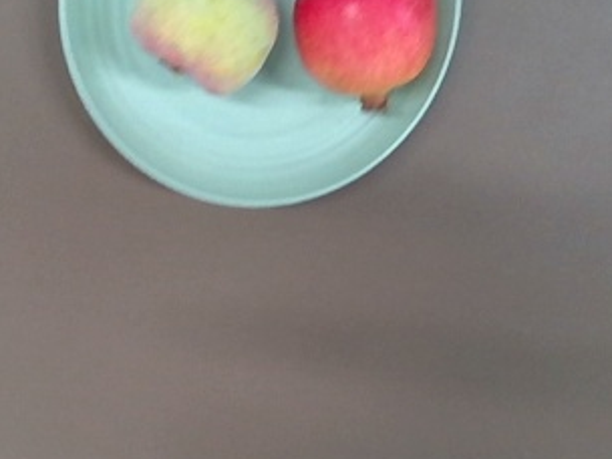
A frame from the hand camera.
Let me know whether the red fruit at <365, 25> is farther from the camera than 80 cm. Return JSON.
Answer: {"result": false}
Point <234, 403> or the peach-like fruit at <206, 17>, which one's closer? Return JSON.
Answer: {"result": "peach-like fruit at <206, 17>"}
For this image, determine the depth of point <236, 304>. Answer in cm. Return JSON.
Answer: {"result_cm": 52.0}
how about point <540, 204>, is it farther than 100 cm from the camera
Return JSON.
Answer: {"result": false}
